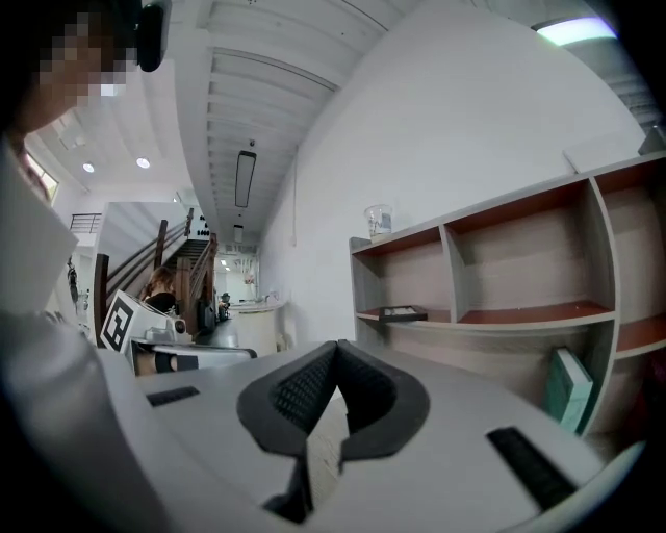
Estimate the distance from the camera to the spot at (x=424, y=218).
44.2 centimeters
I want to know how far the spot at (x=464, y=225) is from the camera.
28.4 centimeters
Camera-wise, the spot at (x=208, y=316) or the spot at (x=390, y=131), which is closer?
The spot at (x=390, y=131)
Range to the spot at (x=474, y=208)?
22.7 centimeters
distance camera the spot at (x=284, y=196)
191.8 centimeters
